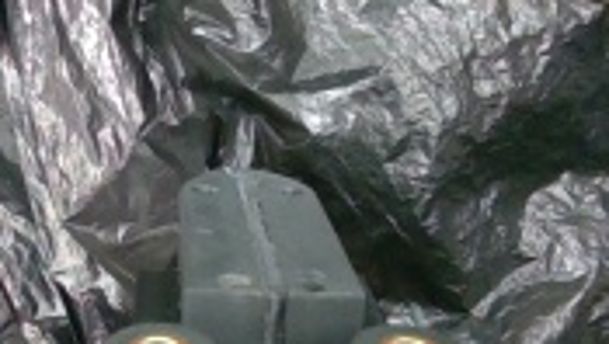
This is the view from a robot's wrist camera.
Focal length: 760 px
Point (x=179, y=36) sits 6.5 in from the camera.
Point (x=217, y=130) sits 6.5 in from the camera.
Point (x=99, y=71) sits 6.3 in from the camera.
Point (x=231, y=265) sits 3.5 in from the camera.
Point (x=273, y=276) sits 3.4 in from the camera.
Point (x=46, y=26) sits 6.2 in from the camera.
